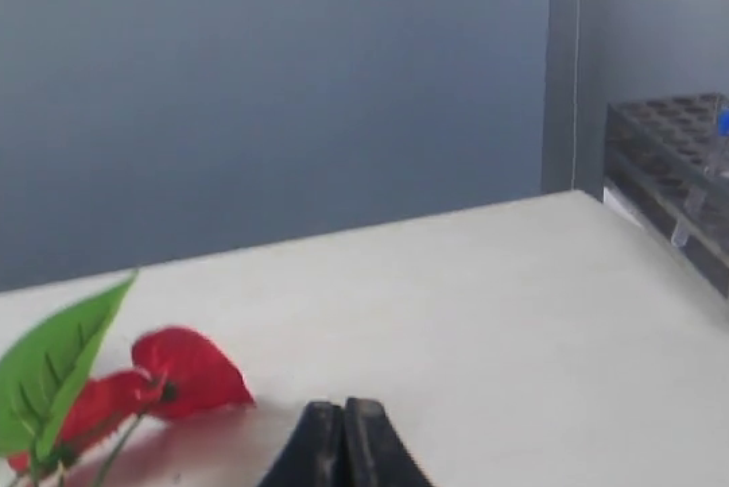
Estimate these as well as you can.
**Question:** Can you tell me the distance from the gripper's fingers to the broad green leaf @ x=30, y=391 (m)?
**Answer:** Roughly 0.255 meters.

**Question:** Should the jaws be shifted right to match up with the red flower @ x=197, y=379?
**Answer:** No

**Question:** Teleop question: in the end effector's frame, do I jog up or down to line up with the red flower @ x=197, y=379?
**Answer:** It's down in the gripper's frame.

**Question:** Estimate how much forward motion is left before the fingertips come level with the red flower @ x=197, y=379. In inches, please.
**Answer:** Around 10.5 inches to go.

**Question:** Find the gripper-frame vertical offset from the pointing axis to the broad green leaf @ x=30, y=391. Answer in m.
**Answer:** Shift 0.096 meters down.

